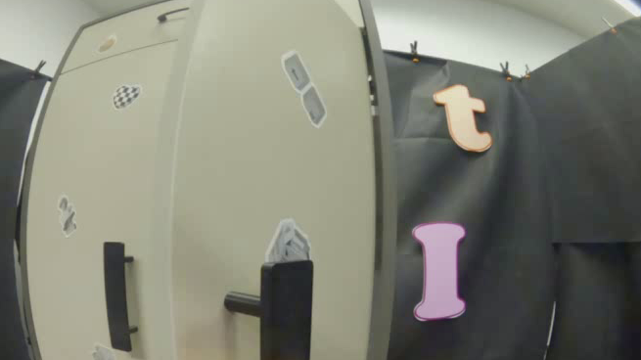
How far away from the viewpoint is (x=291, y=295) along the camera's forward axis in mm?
118

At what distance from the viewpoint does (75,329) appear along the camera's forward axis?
28.7 cm

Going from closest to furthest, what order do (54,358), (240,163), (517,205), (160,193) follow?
1. (160,193)
2. (240,163)
3. (54,358)
4. (517,205)

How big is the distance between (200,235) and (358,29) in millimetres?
388

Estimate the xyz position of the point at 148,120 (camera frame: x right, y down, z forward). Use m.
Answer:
(-0.215, -0.099, 0.360)

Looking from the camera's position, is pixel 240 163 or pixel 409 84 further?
pixel 409 84

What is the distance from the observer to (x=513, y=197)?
896 millimetres

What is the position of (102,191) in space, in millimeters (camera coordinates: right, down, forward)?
(-273, 0, 332)

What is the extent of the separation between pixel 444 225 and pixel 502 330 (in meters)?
0.442

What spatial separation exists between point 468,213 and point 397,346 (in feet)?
1.653

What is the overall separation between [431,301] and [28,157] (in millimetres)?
1026

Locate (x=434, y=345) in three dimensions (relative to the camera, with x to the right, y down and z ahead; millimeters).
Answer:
(367, 541, 787)

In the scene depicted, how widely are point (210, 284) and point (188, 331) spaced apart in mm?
29

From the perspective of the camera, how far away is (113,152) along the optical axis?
346 millimetres

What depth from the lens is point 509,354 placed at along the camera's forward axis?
758 mm

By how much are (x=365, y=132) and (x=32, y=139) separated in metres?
0.491

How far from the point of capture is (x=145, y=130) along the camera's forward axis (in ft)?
1.167

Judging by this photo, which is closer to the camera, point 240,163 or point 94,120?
point 240,163

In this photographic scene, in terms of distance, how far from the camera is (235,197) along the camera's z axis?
0.161 metres

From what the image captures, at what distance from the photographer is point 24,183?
322 millimetres

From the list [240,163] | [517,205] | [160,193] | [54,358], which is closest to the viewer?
[160,193]

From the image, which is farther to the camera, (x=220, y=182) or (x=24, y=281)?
(x=24, y=281)

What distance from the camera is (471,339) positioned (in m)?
0.784
